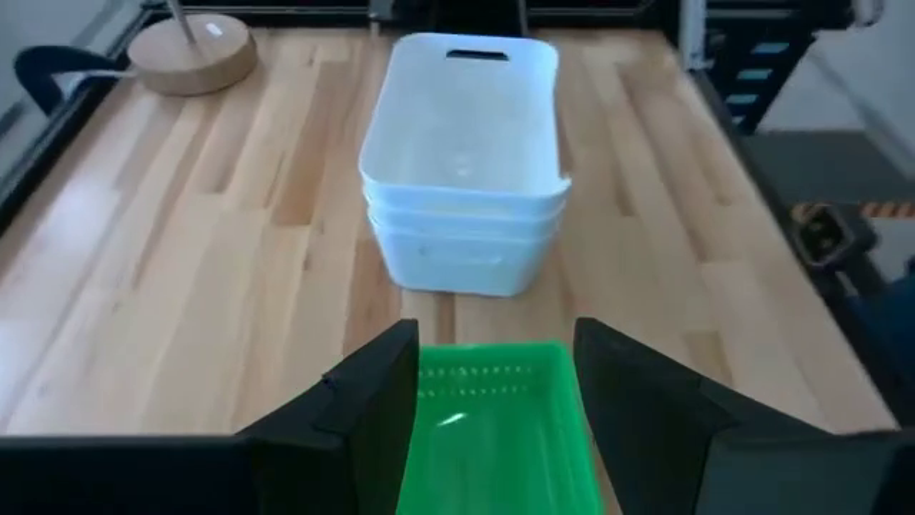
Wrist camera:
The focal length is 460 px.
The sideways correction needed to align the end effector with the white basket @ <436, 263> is three centimetres left.
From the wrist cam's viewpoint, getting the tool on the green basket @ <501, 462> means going down.
